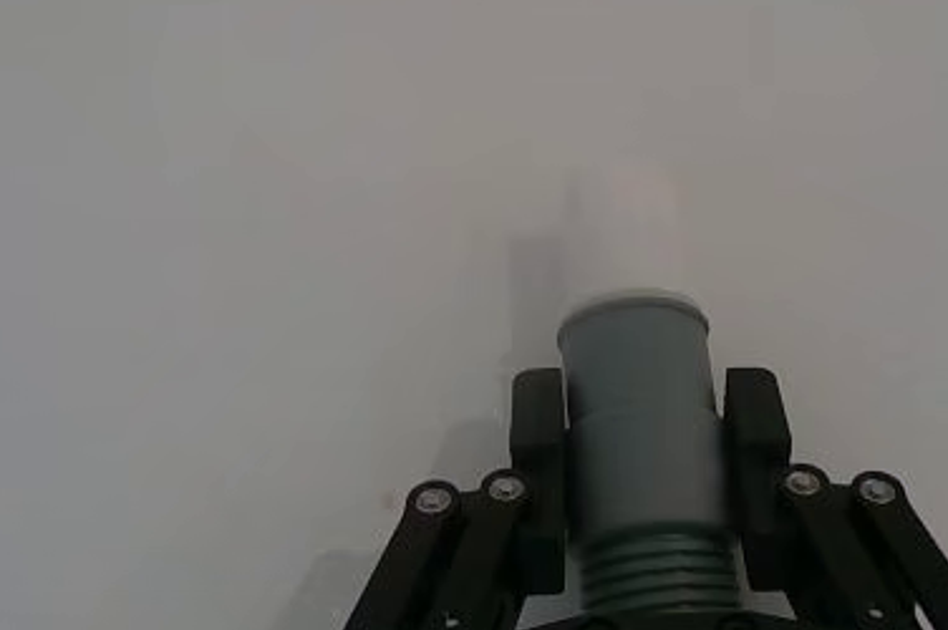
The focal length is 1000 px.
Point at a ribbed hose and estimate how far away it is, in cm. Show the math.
Pixel: (639, 570)
Endpoints: (582, 574), (733, 568)
Size in pixels = √((733 − 582)² + (574 − 568)²) = 151 px
Actual size ≈ 2.1 cm
Distance = focal length × actual size ÷ size in pixels = 1000 × 2.1 ÷ 151 = 13.9 cm
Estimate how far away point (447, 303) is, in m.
0.20
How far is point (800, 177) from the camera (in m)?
0.20
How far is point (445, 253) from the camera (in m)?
0.20
